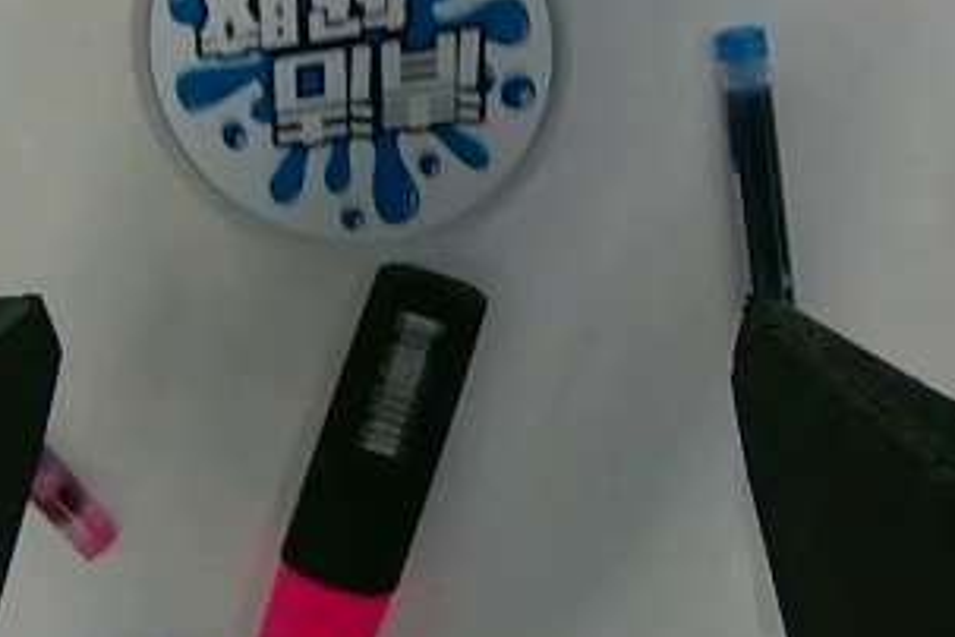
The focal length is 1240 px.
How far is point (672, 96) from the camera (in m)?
0.244
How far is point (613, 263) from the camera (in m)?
0.256
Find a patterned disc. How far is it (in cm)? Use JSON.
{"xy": [348, 61], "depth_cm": 17.5}
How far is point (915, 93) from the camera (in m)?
0.239
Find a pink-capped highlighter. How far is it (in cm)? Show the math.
Pixel: (376, 474)
Edges: (309, 466), (422, 504)
Size in the image = √((422 − 309)² + (504 − 466)²) = 119 px
True size ≈ 2.6 cm
Depth = focal length × true size / size in the image = 1240 × 2.6 / 119 = 27.1 cm
